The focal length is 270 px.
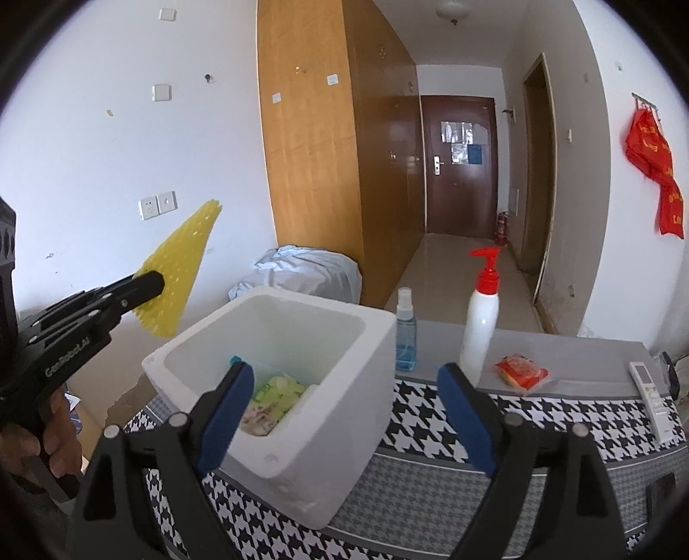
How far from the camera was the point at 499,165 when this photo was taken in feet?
9.230

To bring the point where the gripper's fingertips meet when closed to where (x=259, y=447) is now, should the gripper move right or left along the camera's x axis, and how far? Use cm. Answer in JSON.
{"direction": "left", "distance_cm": 4.8}

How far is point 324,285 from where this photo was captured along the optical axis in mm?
1273

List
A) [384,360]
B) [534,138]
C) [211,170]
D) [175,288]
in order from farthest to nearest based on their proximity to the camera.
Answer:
[534,138], [211,170], [384,360], [175,288]

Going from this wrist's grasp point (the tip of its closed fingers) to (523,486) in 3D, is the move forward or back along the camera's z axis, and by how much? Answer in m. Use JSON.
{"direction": "back", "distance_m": 0.087}

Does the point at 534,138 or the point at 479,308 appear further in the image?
the point at 534,138

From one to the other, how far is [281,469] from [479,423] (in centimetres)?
9.8

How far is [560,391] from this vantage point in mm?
280

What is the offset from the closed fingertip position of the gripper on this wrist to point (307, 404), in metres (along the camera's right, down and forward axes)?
(-0.024, 0.032, 0.022)

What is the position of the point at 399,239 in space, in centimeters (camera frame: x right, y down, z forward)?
(46.7, -45.7, 220.4)

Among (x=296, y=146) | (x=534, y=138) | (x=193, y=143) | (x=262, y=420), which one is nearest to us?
(x=262, y=420)

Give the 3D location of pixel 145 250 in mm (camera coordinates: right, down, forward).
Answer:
(-825, -178, 852)

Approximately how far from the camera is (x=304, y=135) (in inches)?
49.33

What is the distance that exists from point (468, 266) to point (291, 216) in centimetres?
192.0

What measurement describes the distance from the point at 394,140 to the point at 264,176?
106.8cm

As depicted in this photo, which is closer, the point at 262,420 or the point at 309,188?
the point at 262,420

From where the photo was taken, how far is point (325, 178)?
1.333 metres

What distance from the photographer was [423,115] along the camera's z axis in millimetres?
2920

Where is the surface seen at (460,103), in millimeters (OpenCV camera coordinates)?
(1562, -2555, 2615)

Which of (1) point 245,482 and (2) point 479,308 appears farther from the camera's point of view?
(2) point 479,308

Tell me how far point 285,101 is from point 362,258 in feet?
3.383

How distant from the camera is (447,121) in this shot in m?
2.827

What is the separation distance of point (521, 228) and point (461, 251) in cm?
82.8

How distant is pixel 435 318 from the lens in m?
1.799

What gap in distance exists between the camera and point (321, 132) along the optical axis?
1.211m

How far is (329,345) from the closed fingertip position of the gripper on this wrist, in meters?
0.139

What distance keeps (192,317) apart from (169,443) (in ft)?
4.185
